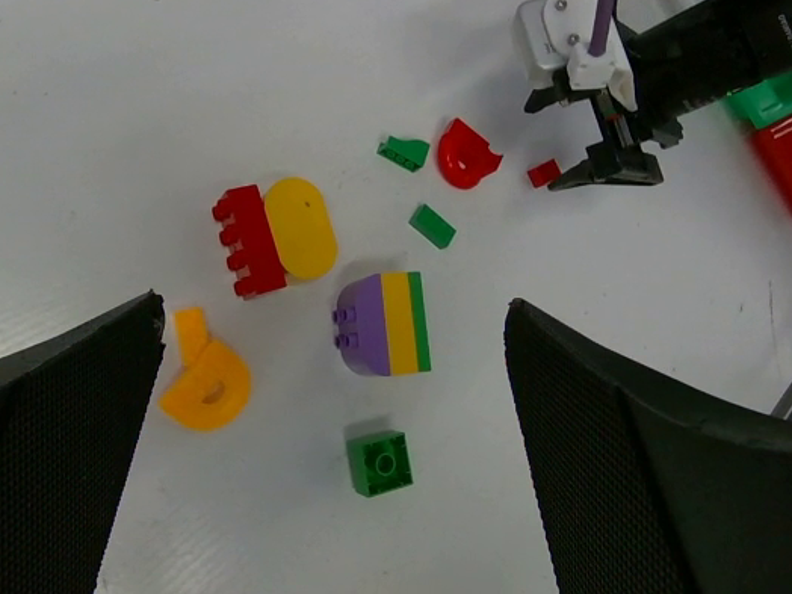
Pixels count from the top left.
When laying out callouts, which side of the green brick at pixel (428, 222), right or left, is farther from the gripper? Right
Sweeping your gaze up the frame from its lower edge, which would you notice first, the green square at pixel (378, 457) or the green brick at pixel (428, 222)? The green square
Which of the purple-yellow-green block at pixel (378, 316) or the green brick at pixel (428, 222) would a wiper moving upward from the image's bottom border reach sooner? The purple-yellow-green block
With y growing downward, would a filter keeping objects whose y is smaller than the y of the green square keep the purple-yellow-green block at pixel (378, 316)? Yes
